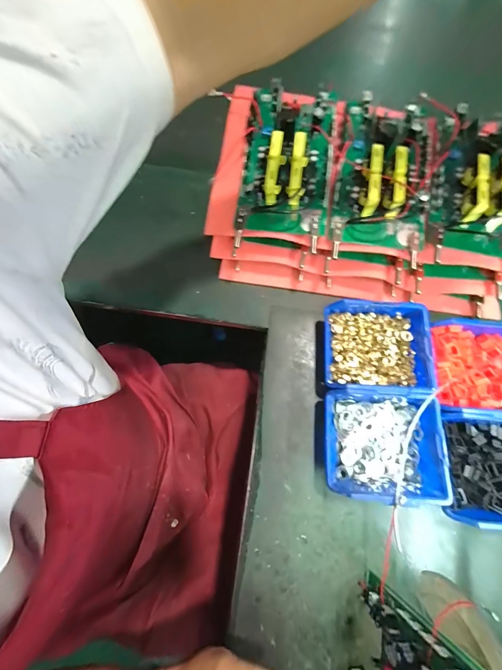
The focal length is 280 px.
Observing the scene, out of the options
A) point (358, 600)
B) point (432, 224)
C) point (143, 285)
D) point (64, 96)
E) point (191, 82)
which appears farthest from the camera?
point (143, 285)

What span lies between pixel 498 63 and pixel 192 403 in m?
1.961

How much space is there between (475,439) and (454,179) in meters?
0.365

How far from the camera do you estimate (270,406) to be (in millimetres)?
406

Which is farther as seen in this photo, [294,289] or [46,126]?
[294,289]

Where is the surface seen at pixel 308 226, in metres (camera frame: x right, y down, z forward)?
(0.083, -0.155, 0.391)

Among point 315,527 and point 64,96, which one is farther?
point 315,527

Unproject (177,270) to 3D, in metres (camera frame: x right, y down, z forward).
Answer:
(-0.120, -0.109, 0.472)

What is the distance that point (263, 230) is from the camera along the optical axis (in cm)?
39.6

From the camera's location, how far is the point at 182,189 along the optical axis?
533 millimetres

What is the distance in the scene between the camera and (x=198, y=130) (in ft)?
1.700

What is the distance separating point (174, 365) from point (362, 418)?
40.5cm

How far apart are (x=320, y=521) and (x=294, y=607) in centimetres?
9.4

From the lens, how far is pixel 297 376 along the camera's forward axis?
0.416 metres

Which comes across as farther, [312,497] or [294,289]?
[294,289]

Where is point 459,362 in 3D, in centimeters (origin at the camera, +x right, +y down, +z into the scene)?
(29.4, 3.8, 38.4)

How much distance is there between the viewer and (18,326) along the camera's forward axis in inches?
8.94

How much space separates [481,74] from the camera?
4.120 feet

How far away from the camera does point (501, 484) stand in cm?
33.6

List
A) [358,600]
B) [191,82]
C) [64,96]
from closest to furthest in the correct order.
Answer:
[64,96] → [191,82] → [358,600]

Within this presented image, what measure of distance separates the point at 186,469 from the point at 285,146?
1.861 feet

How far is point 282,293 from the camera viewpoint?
456 millimetres

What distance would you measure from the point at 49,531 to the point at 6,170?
0.841 feet
